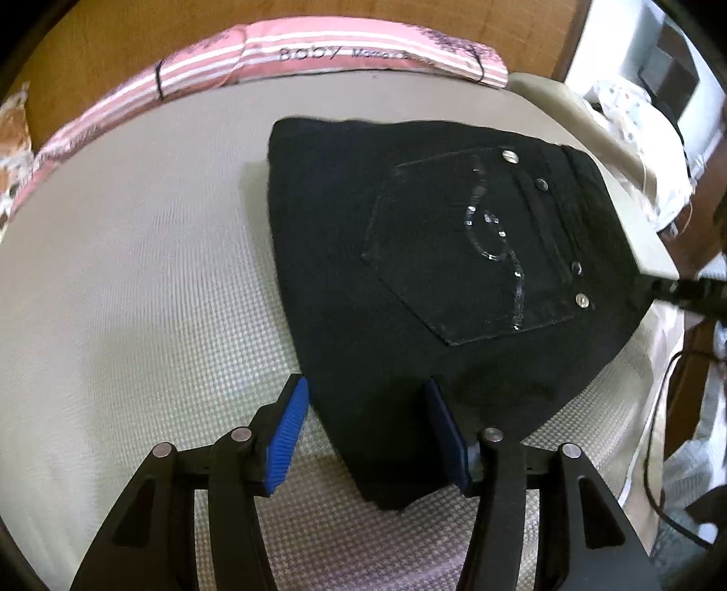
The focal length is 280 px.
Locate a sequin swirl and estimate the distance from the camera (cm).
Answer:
(495, 245), 14.8 cm

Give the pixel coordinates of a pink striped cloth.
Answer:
(291,54)

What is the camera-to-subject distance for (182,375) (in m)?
0.125

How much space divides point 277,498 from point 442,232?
162 millimetres

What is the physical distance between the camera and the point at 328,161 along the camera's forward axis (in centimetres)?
16.3

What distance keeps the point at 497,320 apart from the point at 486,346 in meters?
0.016

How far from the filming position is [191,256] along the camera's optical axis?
15.6cm

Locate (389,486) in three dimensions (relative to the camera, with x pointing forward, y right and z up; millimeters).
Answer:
(108, 11, -81)

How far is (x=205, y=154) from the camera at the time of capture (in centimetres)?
20.6

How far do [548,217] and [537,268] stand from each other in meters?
0.045

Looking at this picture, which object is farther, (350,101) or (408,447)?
(350,101)

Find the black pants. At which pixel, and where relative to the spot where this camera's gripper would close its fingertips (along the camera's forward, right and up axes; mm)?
[445,272], offset (11, 42, 53)

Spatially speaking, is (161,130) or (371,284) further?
(161,130)

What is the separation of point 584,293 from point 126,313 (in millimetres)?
296

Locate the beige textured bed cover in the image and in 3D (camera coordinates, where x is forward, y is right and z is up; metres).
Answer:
[136, 282], at (0.143, -0.155, 0.017)

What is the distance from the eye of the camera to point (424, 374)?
12.3cm

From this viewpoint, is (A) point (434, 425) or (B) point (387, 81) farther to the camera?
(B) point (387, 81)

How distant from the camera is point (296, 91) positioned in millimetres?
284

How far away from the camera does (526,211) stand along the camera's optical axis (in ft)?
0.508

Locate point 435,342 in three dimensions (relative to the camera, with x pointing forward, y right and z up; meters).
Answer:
(0.128, 0.033, -0.016)

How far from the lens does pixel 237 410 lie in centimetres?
12.2
